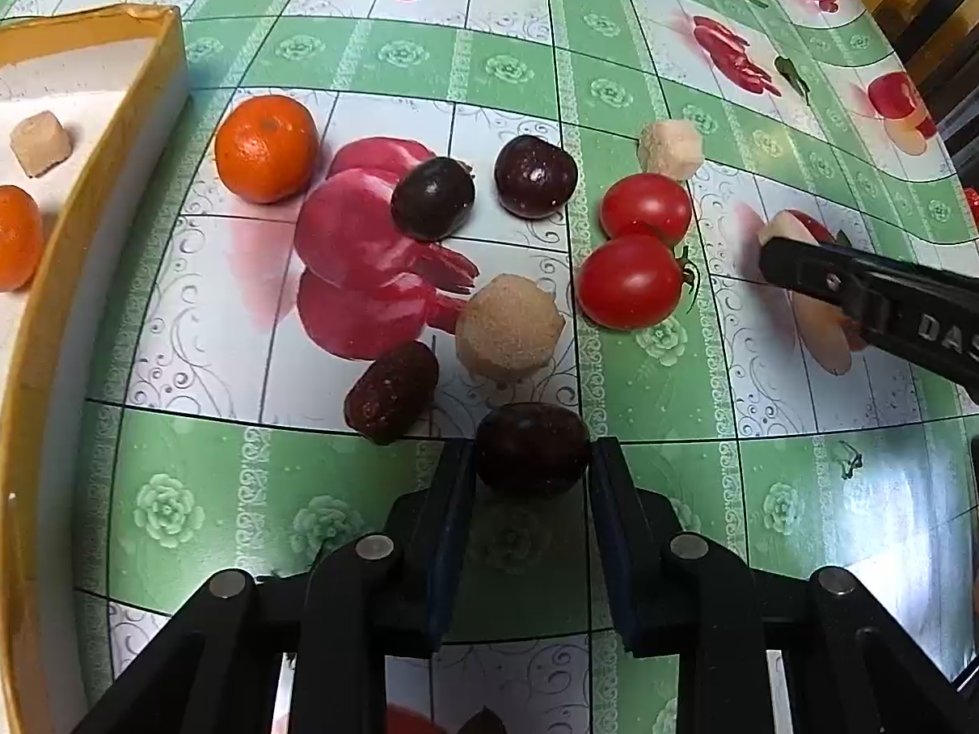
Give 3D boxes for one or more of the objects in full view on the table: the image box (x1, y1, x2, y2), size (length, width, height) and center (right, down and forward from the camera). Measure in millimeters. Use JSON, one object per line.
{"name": "red cherry tomato", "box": [576, 234, 693, 331], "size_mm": [29, 28, 27], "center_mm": [42, -23, 155]}

